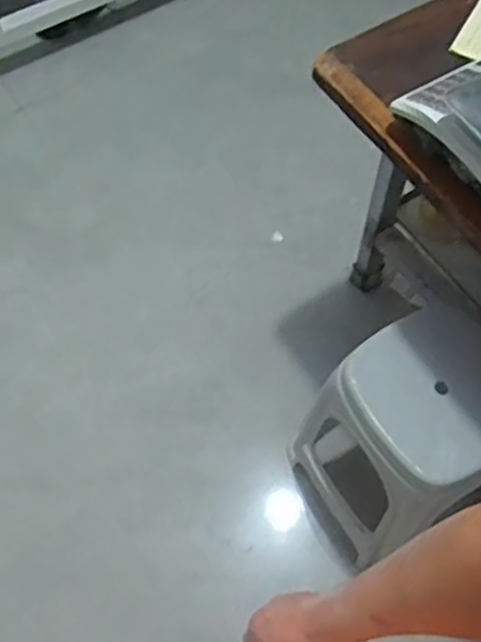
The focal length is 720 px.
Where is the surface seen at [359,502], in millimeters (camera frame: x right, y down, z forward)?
(237, 358, 1439)

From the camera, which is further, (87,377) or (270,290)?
(270,290)

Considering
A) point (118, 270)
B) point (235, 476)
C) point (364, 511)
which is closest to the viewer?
point (364, 511)

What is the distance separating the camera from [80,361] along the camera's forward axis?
1.606m

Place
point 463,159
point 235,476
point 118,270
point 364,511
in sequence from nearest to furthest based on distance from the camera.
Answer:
point 463,159 < point 364,511 < point 235,476 < point 118,270

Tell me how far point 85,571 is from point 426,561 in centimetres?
111.8

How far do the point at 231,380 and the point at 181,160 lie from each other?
715mm

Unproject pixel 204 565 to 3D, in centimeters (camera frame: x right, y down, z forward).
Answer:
(-7.1, 48.9, 147.9)

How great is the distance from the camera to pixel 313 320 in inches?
65.08

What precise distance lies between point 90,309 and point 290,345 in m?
0.468

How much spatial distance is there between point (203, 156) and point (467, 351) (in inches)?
43.99

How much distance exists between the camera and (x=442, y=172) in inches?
37.41

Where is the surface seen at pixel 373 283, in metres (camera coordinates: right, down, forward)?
(0.325, -0.092, 1.734)

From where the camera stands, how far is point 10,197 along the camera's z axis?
1860 millimetres

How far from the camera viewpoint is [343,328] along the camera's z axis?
1663 millimetres

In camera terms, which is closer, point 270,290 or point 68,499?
point 68,499

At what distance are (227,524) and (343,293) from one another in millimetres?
592

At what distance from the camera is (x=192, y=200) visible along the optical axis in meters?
1.952

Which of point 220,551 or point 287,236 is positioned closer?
point 220,551

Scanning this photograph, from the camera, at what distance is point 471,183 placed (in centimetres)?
91.8

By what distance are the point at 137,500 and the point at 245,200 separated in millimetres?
858

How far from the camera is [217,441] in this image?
161.0 cm

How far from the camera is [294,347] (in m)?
1.627
